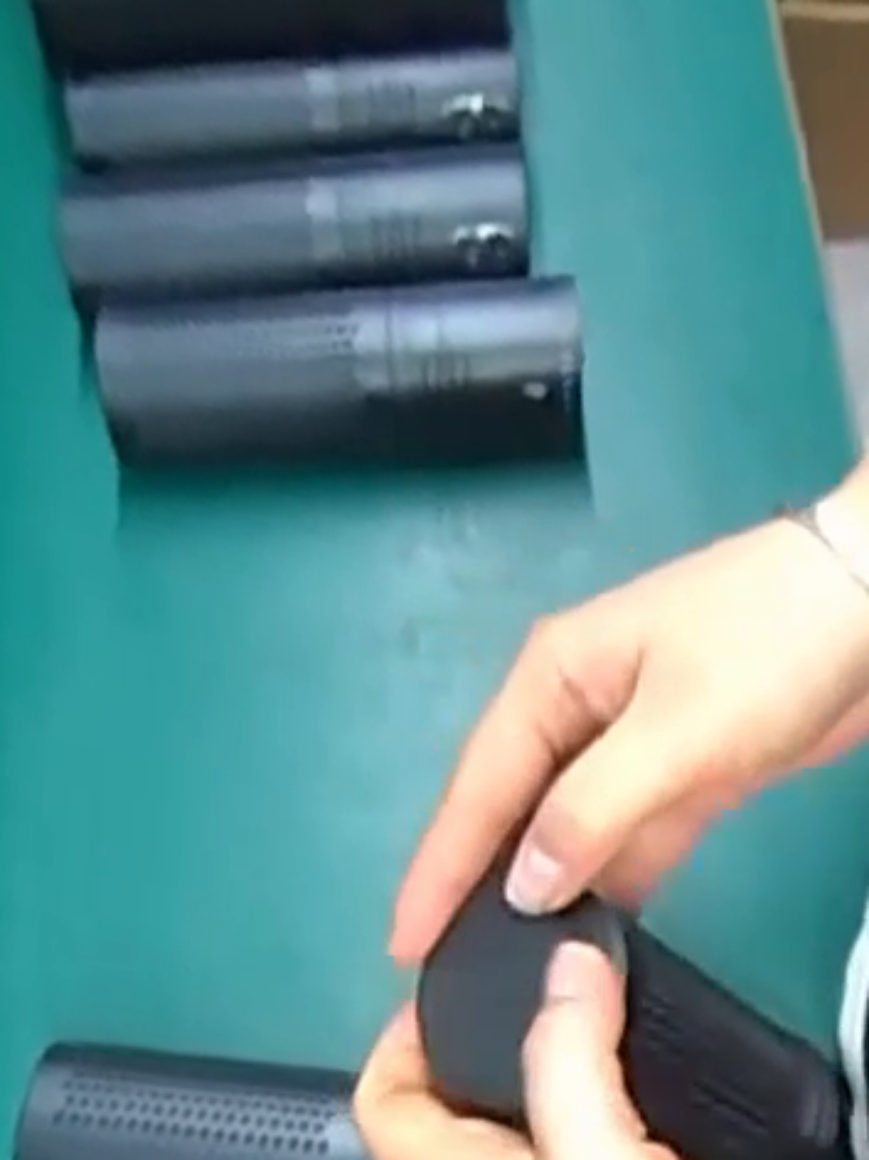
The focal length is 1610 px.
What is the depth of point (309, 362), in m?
0.537
